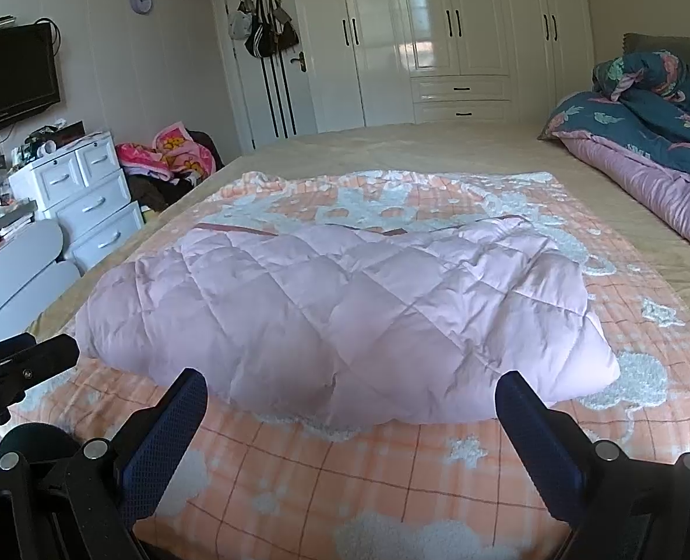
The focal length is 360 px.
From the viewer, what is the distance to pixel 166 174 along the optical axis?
1782mm

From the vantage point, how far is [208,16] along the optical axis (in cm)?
263.8

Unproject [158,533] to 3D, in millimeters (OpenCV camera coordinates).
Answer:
(-180, 244, 244)

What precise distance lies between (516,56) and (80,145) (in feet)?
9.616

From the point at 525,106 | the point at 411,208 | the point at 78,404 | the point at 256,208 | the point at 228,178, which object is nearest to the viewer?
the point at 78,404

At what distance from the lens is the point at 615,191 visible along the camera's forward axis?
72.2 cm

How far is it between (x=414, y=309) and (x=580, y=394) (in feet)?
0.522

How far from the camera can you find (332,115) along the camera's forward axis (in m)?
2.699

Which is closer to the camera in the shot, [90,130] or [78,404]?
[78,404]

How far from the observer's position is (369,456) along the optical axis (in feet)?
0.949

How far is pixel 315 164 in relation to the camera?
1.205m

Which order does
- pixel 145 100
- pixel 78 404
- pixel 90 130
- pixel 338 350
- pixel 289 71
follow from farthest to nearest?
pixel 289 71 > pixel 145 100 > pixel 90 130 > pixel 78 404 > pixel 338 350

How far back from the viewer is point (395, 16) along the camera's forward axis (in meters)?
2.153

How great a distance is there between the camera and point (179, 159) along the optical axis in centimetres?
217.0

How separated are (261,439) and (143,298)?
213 mm

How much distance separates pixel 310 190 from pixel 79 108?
1.741m

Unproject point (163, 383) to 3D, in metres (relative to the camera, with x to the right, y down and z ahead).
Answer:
(-0.198, 0.113, 0.343)

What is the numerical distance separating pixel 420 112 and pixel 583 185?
2.087m

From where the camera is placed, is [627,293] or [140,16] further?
[140,16]

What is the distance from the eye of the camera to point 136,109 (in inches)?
77.78

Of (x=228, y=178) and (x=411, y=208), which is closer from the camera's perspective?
(x=411, y=208)

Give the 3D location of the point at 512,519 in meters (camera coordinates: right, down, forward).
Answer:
(0.129, 0.187, 0.209)

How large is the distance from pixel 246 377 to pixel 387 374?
4.80 inches
